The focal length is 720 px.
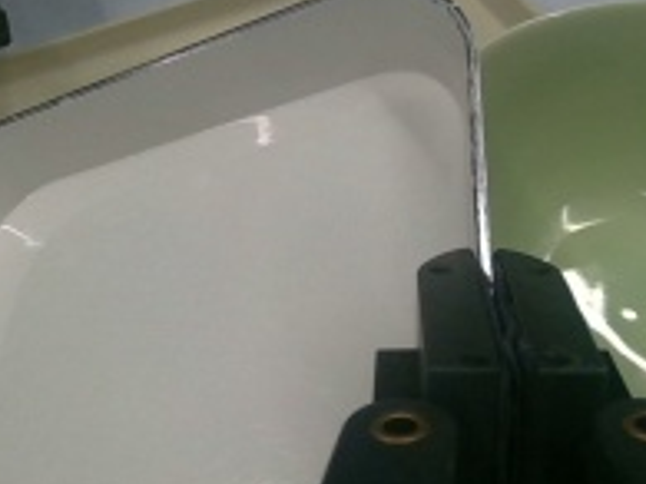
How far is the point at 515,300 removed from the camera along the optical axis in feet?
0.298

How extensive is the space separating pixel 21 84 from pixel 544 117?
212 millimetres

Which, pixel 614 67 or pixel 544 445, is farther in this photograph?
pixel 614 67

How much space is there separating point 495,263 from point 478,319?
22 millimetres

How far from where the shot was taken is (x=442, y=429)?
69 millimetres

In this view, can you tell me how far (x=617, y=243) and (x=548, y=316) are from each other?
0.135 metres

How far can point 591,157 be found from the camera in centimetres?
20.8

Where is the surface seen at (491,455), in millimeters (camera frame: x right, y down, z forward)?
(18, 23, 76)

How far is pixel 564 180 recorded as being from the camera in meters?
0.211

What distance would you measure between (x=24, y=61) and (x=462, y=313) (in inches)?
10.47

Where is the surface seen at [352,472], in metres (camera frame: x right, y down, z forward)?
(0.003, 0.021, 0.065)

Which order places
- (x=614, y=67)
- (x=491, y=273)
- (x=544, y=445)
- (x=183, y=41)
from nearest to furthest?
(x=544, y=445) → (x=491, y=273) → (x=614, y=67) → (x=183, y=41)

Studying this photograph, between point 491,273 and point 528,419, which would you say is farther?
point 491,273

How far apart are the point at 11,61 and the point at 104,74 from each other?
34 millimetres

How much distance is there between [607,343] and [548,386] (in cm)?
12.4

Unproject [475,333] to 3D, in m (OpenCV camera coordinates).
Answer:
(0.018, 0.011, 0.083)

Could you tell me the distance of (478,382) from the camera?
0.075 meters

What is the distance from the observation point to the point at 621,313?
0.625 feet

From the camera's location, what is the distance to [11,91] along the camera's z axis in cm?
30.4

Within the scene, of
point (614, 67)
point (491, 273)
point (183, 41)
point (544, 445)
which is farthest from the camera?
point (183, 41)

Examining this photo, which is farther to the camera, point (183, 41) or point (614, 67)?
point (183, 41)

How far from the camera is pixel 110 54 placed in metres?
0.307

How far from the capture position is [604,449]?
2.54 inches
